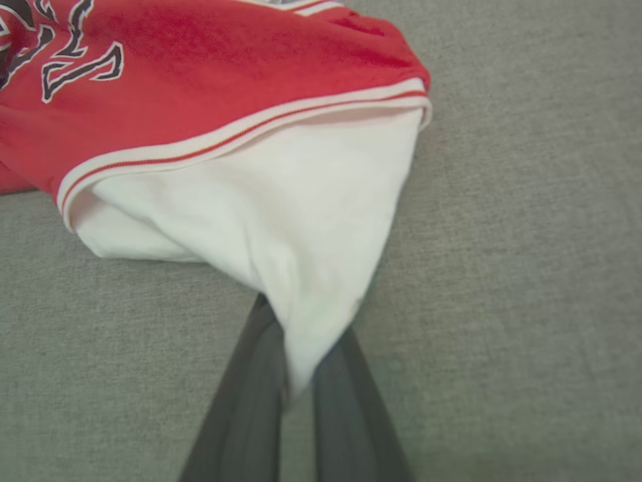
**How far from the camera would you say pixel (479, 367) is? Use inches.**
4.3 inches.

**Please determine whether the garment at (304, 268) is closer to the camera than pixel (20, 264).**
Yep.

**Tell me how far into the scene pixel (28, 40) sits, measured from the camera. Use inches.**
7.4 inches.

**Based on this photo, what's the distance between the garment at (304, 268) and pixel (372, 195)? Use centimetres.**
3.6 centimetres.

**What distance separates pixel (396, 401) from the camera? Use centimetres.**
10.9 centimetres.

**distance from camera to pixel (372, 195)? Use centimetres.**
11.2 centimetres.

